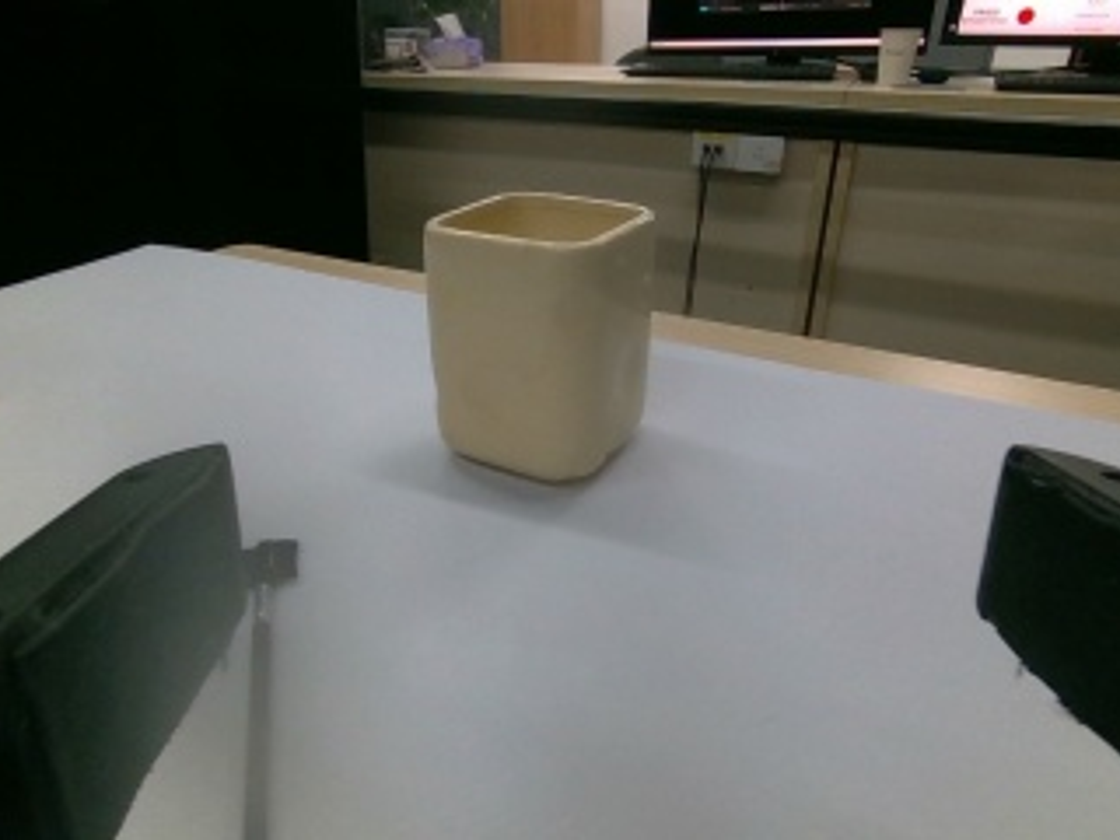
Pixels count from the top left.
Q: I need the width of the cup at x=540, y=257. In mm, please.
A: 97 mm.
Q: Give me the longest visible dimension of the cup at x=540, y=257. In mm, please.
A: 136 mm.
